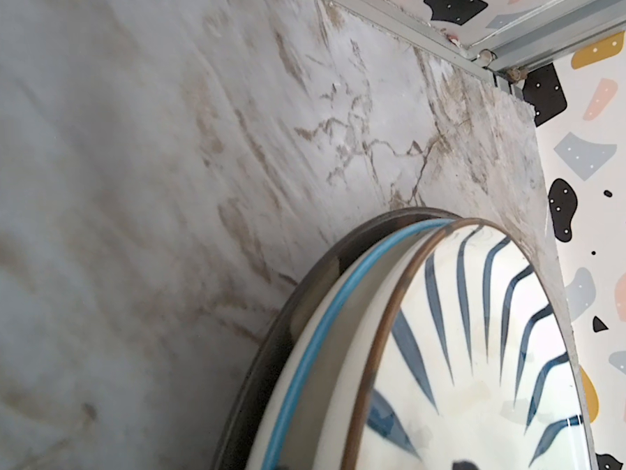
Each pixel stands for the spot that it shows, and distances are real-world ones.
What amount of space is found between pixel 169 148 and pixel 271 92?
0.148 feet

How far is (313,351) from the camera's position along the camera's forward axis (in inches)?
4.20

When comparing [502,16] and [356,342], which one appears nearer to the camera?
[356,342]

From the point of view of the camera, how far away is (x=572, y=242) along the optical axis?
14.55 inches

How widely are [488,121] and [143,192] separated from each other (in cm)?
23.3

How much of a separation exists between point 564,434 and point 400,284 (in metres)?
0.152

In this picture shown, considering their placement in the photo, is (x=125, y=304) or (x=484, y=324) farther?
(x=484, y=324)

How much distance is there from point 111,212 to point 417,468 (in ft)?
0.357

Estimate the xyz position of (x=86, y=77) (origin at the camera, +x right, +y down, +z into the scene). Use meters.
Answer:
(-0.055, -0.037, 0.125)

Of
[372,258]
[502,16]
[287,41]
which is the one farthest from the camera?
[502,16]

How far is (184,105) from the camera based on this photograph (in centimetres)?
14.2

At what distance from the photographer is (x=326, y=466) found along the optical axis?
3.57 inches

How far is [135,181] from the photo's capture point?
0.128 m

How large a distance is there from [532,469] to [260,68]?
187 millimetres

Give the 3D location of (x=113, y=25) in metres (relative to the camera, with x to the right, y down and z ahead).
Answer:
(-0.052, -0.052, 0.132)

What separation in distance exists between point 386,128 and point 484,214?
0.094 metres

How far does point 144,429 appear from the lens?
11.9 cm

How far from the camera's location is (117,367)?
0.385 feet

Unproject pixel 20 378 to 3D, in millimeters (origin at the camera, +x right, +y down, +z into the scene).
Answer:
(-59, 27, 105)

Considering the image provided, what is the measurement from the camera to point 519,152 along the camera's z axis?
1.051 feet

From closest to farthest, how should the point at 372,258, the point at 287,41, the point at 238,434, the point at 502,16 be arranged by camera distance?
1. the point at 238,434
2. the point at 372,258
3. the point at 287,41
4. the point at 502,16

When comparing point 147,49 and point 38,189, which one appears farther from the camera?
point 147,49

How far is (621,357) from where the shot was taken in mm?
346
